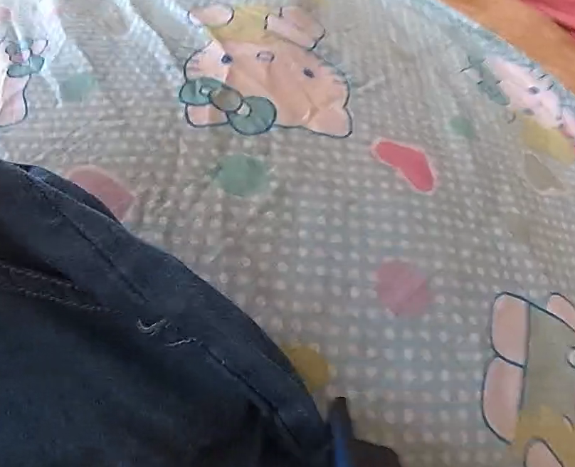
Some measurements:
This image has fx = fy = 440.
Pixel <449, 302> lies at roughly 14.6 centimetres from the camera.
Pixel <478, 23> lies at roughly 29.7 centimetres from the camera.
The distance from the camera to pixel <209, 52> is 21.6 centimetres.
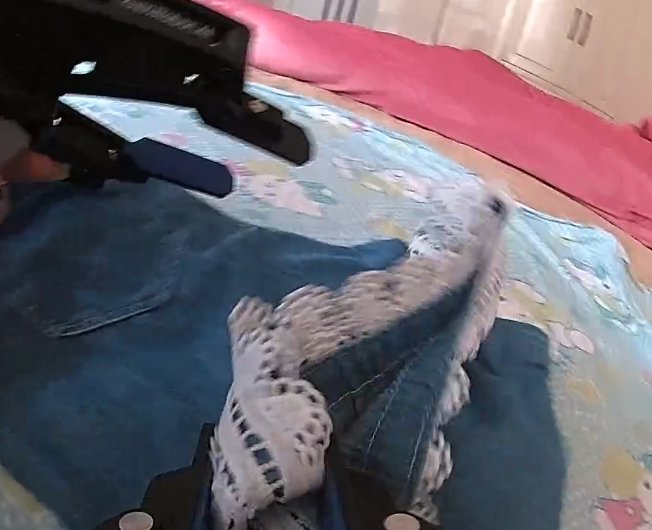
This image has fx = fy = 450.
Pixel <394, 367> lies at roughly 13.4 centimetres from the camera.
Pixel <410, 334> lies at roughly 14.2 centimetres from the camera.
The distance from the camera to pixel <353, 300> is 14.8 centimetres.
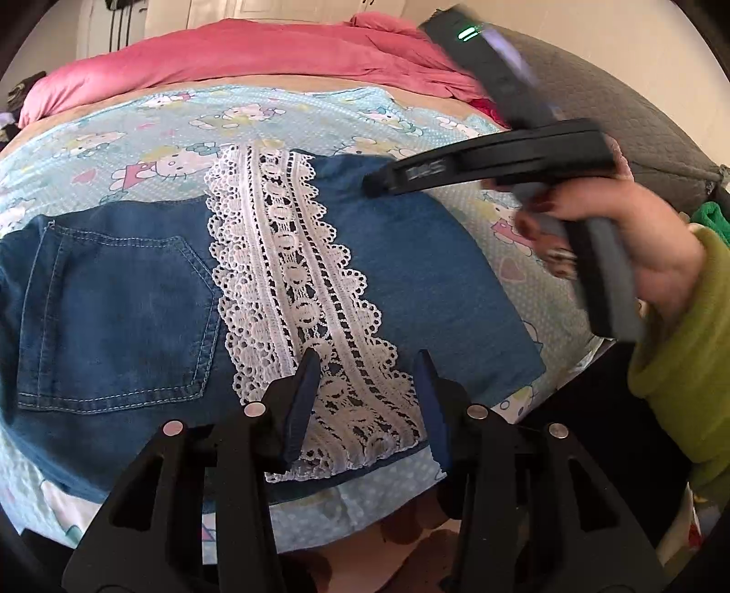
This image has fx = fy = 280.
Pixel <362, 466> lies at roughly 10.2 centimetres from the camera.
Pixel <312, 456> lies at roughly 8.9 centimetres from the camera.
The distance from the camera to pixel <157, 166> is 19.8 centimetres.
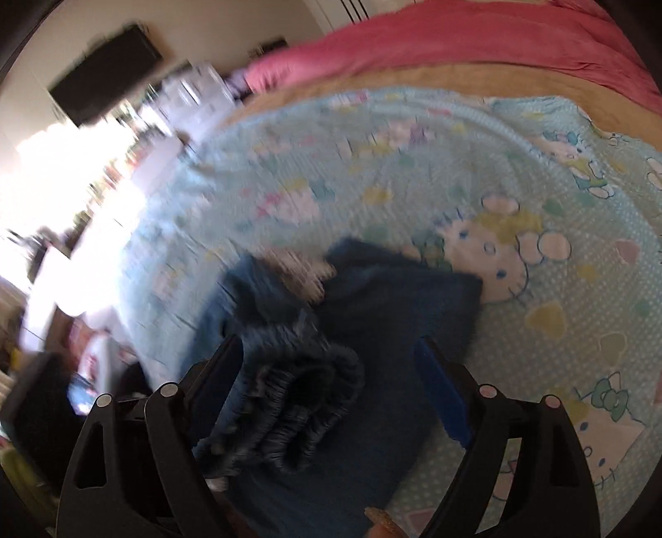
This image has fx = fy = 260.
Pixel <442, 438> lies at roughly 10.9 centimetres from the camera.
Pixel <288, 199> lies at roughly 29.8 centimetres from the camera.
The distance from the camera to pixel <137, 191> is 109.0 centimetres.
